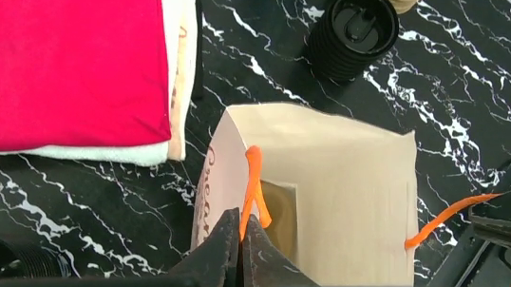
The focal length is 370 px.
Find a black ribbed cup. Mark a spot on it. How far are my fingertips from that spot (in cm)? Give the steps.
Where the fingertips would meet: pixel (243, 221), depth: about 14.9 cm
Black ribbed cup: pixel (355, 31), depth: about 44.8 cm
Ahead = object depth - fingertip depth = 44.8 - 14.9 = 29.9 cm
Right of the fingertips: about 13.2 cm
Down from the fingertips: about -19.1 cm
Distance = sqrt(ahead^2 + right^2 + down^2) = sqrt(29.9^2 + 13.2^2 + (-19.1)^2) = 37.9 cm
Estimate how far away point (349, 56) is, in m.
0.435
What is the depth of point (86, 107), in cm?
39.4
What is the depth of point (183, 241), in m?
0.440
